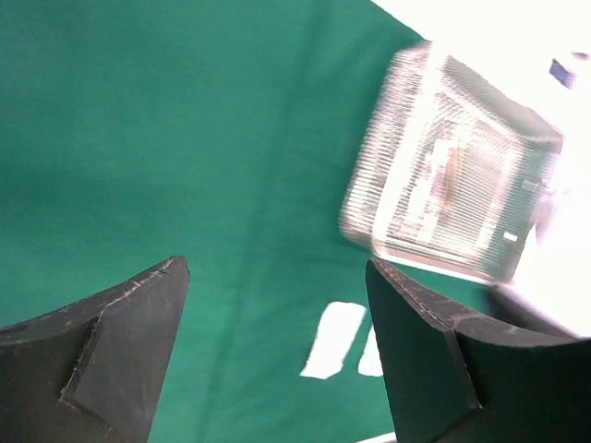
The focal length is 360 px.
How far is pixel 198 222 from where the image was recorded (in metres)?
0.351

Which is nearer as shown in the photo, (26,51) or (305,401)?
(26,51)

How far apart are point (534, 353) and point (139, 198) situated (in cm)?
31.9

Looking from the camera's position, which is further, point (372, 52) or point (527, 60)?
point (527, 60)

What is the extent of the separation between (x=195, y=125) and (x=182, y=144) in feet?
0.069

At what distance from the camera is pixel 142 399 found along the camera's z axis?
0.107 meters

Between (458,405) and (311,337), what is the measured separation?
1.360ft

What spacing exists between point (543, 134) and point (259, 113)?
47.3cm

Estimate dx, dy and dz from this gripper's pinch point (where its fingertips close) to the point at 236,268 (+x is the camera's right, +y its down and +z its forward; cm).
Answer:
(-4.9, 2.9, 23.6)

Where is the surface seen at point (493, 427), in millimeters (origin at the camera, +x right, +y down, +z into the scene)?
(36, 35, 62)

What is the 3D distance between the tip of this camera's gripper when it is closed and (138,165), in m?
0.214

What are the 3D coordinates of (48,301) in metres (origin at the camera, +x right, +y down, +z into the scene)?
(-0.202, 0.064, 0.301)

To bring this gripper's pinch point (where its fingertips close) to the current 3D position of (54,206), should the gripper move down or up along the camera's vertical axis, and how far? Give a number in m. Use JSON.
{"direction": "up", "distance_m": 0.032}

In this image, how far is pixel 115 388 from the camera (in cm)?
9.1

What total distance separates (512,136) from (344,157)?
1.121 ft

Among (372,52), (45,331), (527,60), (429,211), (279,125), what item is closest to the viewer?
(45,331)

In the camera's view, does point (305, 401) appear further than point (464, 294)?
No

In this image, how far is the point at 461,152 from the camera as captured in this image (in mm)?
521

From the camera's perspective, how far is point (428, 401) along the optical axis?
83 millimetres

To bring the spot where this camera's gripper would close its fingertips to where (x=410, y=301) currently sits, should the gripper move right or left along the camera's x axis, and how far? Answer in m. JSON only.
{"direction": "right", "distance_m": 0.038}

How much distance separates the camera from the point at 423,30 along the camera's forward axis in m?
0.428

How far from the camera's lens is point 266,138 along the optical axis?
1.194 feet

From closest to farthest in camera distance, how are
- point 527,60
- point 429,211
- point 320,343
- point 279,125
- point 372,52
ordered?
point 279,125
point 372,52
point 320,343
point 429,211
point 527,60

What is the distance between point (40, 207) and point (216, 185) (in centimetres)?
14.5

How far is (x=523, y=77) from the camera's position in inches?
22.24

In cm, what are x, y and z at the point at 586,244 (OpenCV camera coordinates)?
(52.5, 3.4, 63.1)

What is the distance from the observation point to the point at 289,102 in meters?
0.366
